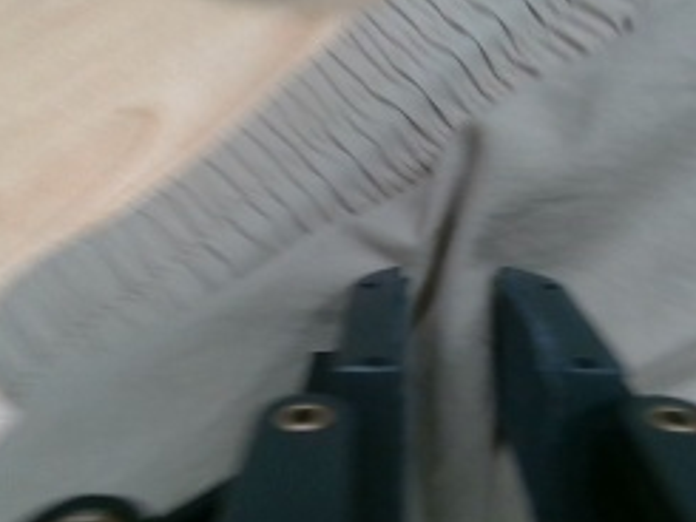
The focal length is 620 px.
(1) Relative to the camera, is the spot at pixel (x=163, y=78) nearer than the spot at pixel (x=305, y=146)? True or false?
Solution: False
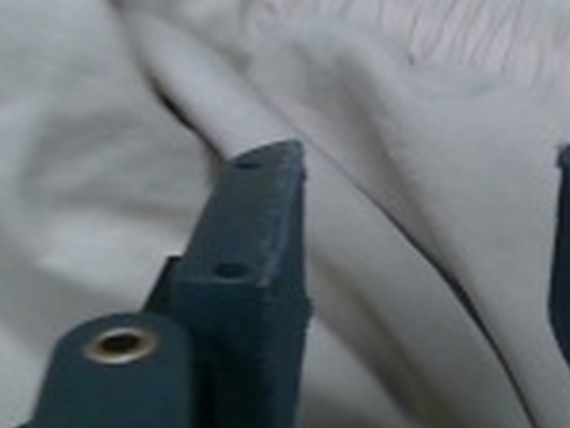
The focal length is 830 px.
(2) Relative to the camera, is the spot at pixel (x=216, y=235) nearer than the spot at pixel (x=411, y=319)? True or false?
Solution: True
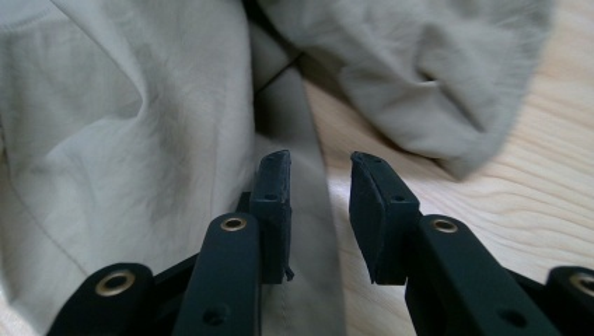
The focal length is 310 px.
(3) Relative to the camera, is the spot at pixel (x=426, y=133) nearer than the spot at pixel (x=345, y=270)? True or false?
Solution: False
